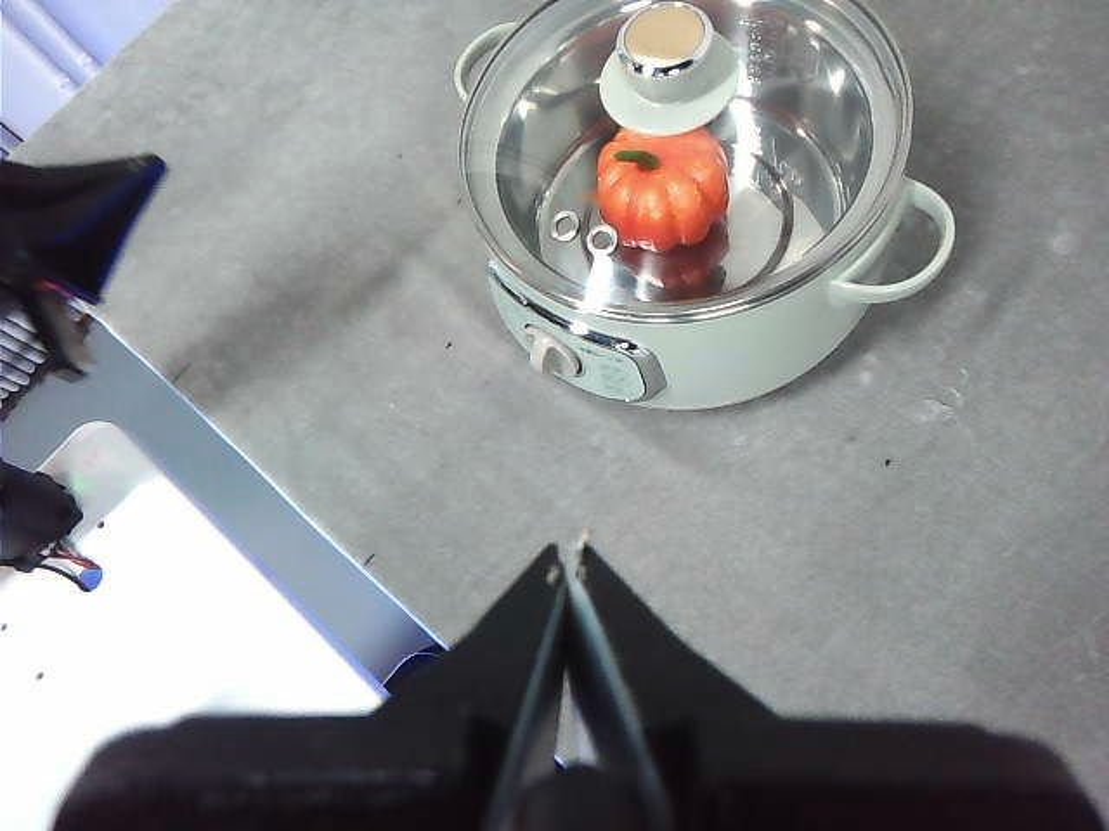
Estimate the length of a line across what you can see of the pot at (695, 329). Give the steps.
True span ≈ 22.4 cm
Edges: (485, 241), (911, 135)
Span in the image = sqrt((911 - 485)^2 + (241 - 135)^2) = 439 px
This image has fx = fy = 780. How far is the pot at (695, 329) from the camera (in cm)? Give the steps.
Distance from the camera = focal length * true span / span in the image = 780 * 22.4 / 439 = 39.8 cm
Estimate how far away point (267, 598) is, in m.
0.51
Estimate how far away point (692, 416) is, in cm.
50.6
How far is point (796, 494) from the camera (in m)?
0.47
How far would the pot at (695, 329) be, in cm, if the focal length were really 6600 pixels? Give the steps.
Distance from the camera = focal length * true span / span in the image = 6600 * 22.4 / 439 = 336.8 cm
